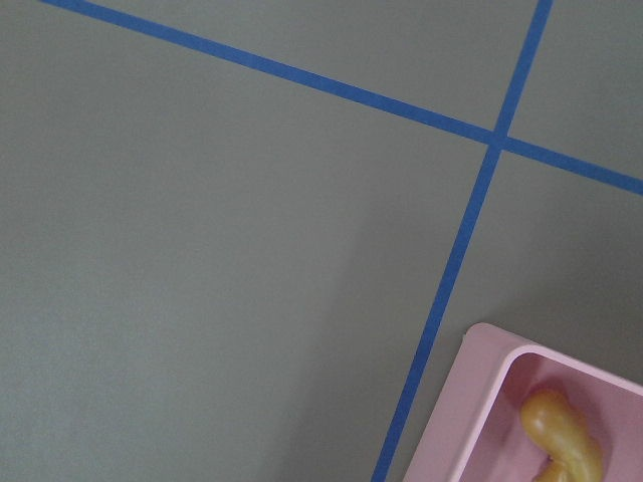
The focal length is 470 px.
Find the distance between the point at (x=333, y=199) and the camera.
1: 10.3 cm 2: 34.2 cm 3: 18.7 cm
Answer: 2
How much distance separates the camera from the point at (x=265, y=115)?
1: 15.7 cm 2: 74.1 cm 3: 7.2 cm 4: 34.1 cm
Answer: 4
Depth reading at the point at (x=30, y=75)?
1: 35.0 cm 2: 70.1 cm 3: 17.5 cm 4: 140.5 cm
Answer: 1
Estimate depth: the point at (x=230, y=309).
1: 35.0 cm 2: 85.3 cm 3: 54.7 cm
Answer: 1
How far apart are the point at (x=333, y=199) and the point at (x=512, y=332) in real space, point to point?
1: 30.7 cm 2: 8.7 cm 3: 4.6 cm 4: 16.3 cm
Answer: 4
